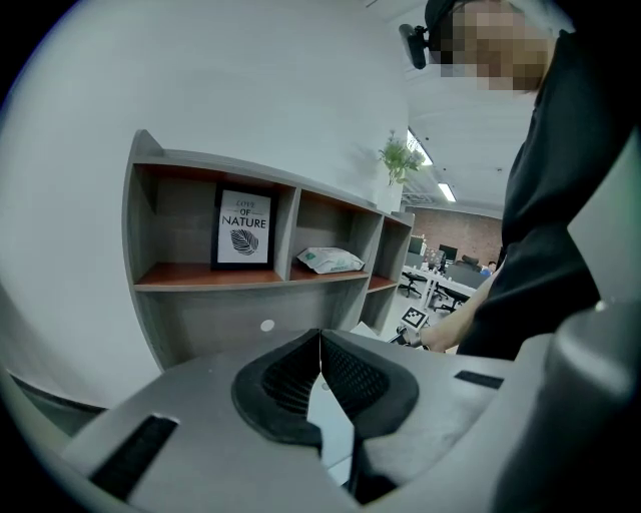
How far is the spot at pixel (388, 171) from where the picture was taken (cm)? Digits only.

64.1

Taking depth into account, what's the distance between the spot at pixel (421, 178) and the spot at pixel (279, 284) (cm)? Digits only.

423.1

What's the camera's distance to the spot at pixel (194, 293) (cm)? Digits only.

33.5

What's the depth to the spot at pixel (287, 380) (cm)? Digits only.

7.0

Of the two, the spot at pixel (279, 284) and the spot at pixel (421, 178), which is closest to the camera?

spot at pixel (279, 284)

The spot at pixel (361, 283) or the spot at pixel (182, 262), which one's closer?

spot at pixel (182, 262)

